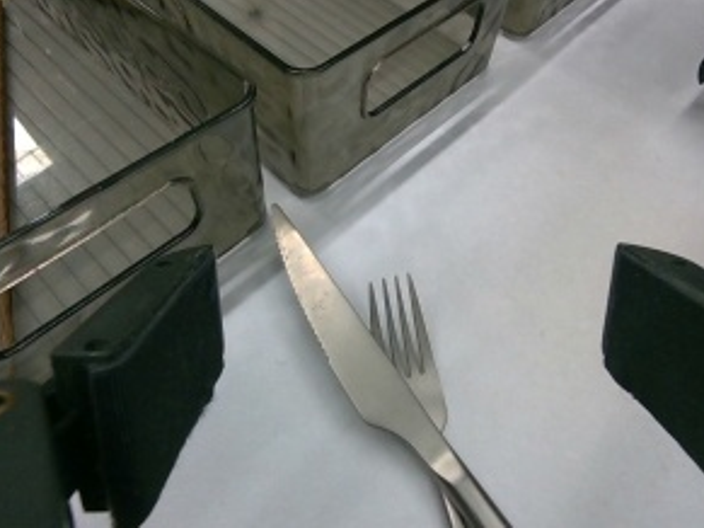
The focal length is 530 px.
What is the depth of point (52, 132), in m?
0.262
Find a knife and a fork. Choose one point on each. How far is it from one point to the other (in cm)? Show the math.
Knife: pixel (373, 386), depth ≈ 19.2 cm
Fork: pixel (410, 352), depth ≈ 21.3 cm
Offset across the image ≈ 1.7 cm
Depth offset = 21.3 - 19.2 = 2.1 cm
Total distance = √(offset across the image² + depth offset²) = √(1.7² + 2.1²) = 2.7 cm
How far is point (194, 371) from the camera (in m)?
0.086
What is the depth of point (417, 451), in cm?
18.4
